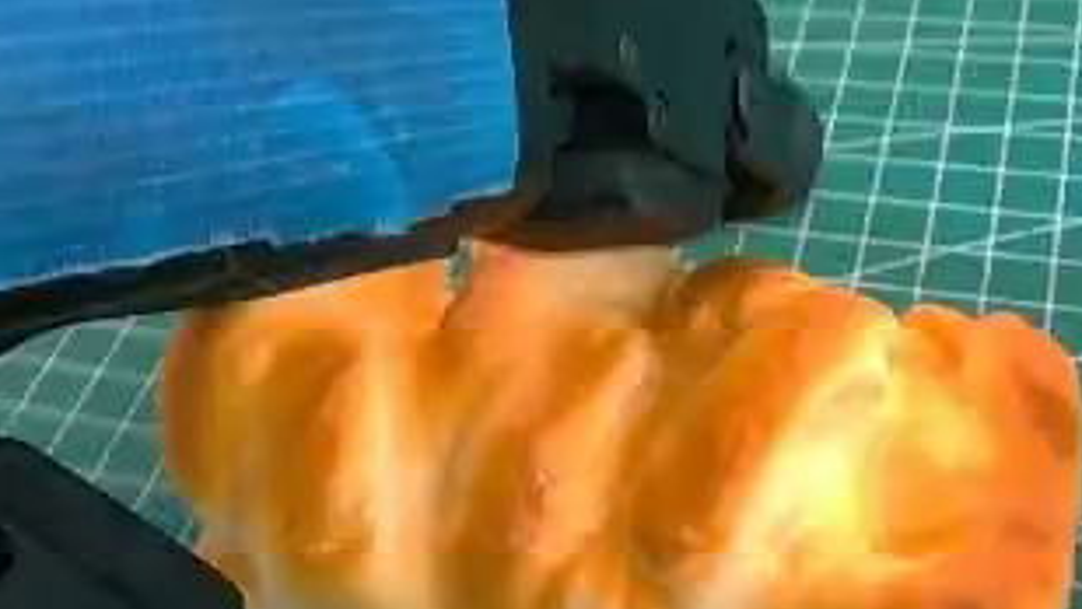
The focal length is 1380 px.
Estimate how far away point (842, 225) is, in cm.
22.0
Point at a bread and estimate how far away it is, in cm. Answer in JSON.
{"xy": [733, 512], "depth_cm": 13.9}
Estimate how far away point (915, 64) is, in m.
0.241
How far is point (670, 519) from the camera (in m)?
0.141
